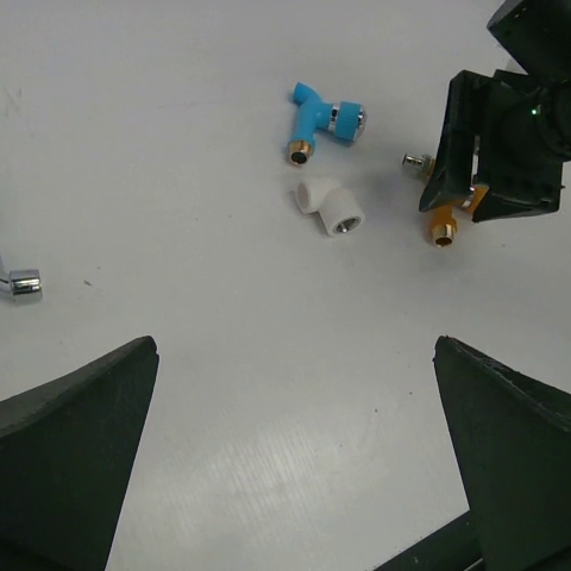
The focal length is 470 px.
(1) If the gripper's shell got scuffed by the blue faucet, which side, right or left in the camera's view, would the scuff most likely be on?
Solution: right
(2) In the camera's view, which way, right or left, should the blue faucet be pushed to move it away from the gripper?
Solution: right
